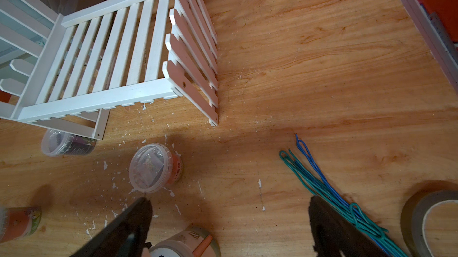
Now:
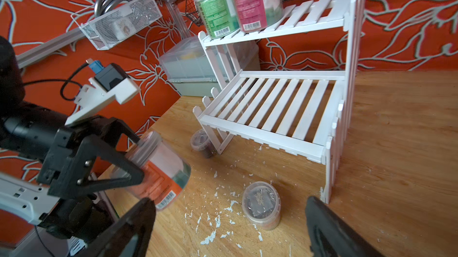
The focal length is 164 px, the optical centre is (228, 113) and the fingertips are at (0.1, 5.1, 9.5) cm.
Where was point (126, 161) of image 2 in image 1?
out of view
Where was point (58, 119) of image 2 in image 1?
out of view
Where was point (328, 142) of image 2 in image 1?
[165, 69]
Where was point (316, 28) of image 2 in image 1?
out of view
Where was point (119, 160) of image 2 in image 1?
out of view
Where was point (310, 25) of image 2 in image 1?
out of view
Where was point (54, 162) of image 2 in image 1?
out of view
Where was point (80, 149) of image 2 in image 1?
out of view
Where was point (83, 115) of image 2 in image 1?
out of view
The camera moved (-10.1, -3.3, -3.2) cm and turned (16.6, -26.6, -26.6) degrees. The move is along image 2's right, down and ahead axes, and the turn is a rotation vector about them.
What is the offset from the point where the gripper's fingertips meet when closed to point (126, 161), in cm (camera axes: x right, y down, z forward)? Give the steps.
Same point in image 1: out of view, so can't triangulate
Depth ≈ 21.1 cm
Right of the camera ≈ -13.1 cm
Down from the camera ≈ 5.8 cm
From the fingertips = (right, down, depth) - fingertips = (-13.1, 5.8, 21.1) - (0.1, 5.1, 9.5) = (-13.2, 0.7, 11.6) cm
Is that point where the fingertips would close? no
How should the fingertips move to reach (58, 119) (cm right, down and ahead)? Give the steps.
Same point in image 1: out of view, so can't triangulate
Depth ≈ 22.2 cm
Right of the camera = (x - centre x) × depth / focal length = (58 - 228) × 22.2 / 164 = -23.0 cm
Down from the camera = (y - centre y) × depth / focal length = (119 - 113) × 22.2 / 164 = 0.8 cm
From the fingertips = (right, down, depth) - fingertips = (-23.0, 0.8, 22.2) - (0.1, 5.1, 9.5) = (-23.1, -4.3, 12.7) cm
Is that point where the fingertips would close? no
